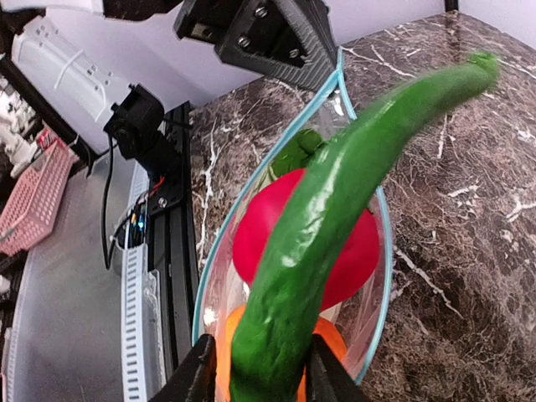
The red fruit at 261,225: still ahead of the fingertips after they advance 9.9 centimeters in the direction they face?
No
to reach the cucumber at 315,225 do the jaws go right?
Yes
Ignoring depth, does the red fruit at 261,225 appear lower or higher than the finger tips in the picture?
Higher
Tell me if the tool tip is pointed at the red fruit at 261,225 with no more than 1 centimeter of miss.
No
